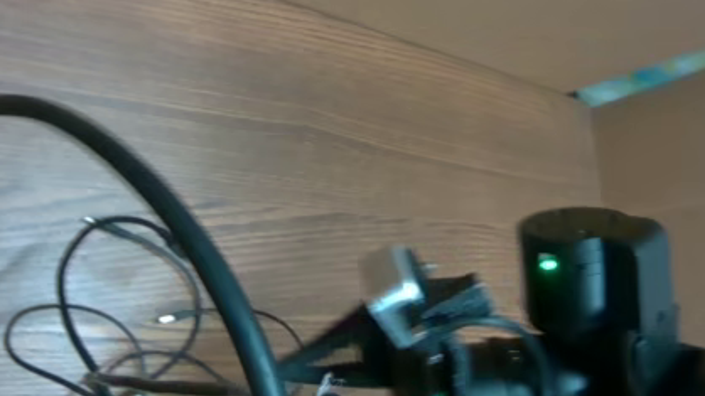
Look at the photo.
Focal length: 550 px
### Any idea how far the spot at pixel column 493, row 342 is from the spot at pixel column 629, row 390 (millimetres)? Answer in JSON.
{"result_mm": 71}

### Compute the depth of the spot at pixel column 4, row 31 in camera coordinates. Use millimetres. Answer in JSON.
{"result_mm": 462}

### At what distance from the camera does the spot at pixel column 510, row 216 appear (millimetres)? Answer in JSON.
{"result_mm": 863}

### Which of the two, the spot at pixel column 527, row 59 or the spot at pixel column 629, row 390, is further from the camera? Answer in JSON.
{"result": "spot at pixel column 527, row 59"}

### How far is the spot at pixel column 462, row 63 from me, looking through this camera (millimetres)? Answer in JSON.
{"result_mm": 869}

### Order the spot at pixel column 493, row 342 and the spot at pixel column 484, row 36 by distance to the camera: which is closest? Answer in JSON.
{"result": "spot at pixel column 493, row 342"}

### How far is it from the spot at pixel column 510, row 216 over to the spot at pixel column 462, row 63 (millimetres)? Answer in JSON.
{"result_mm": 247}

